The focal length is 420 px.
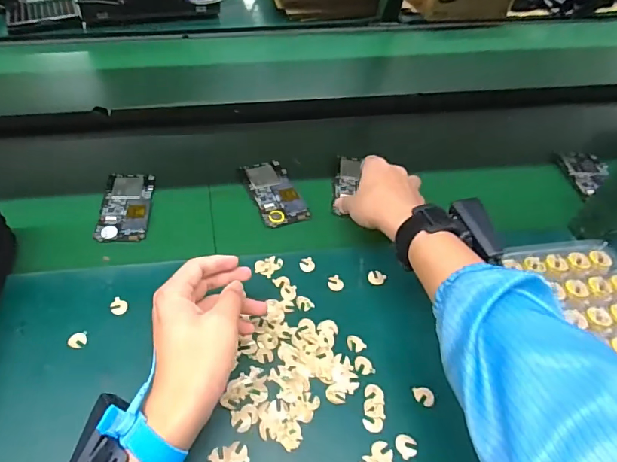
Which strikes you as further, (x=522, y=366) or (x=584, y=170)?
(x=584, y=170)

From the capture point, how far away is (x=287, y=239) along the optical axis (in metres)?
0.546

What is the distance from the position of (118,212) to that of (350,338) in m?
0.336

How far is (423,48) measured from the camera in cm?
109.9

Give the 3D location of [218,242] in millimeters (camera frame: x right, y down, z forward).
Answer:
(-118, 15, 533)

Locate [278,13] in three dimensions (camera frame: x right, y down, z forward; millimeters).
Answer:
(-79, -534, 1023)

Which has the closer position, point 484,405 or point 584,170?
point 484,405

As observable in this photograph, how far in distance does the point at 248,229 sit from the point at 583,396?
1.216 ft

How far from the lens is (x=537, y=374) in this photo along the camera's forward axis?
0.307 m

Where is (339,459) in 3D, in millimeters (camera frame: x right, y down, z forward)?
(23, 198, 388)

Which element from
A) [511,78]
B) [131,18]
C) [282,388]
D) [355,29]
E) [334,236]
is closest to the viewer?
[282,388]

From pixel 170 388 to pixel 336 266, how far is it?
0.261 meters

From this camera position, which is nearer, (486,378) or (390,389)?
(486,378)

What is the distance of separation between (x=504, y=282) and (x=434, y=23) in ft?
2.945

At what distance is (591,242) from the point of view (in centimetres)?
54.6

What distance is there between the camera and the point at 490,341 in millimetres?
341

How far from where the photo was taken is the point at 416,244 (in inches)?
16.70

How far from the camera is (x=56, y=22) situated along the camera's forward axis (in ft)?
2.911

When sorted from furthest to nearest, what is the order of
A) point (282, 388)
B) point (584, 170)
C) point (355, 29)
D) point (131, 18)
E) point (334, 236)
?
point (355, 29) → point (131, 18) → point (584, 170) → point (334, 236) → point (282, 388)

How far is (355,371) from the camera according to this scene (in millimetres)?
441

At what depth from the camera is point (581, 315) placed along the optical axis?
457mm

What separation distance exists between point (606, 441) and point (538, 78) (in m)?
1.141

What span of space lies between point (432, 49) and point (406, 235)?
832 mm
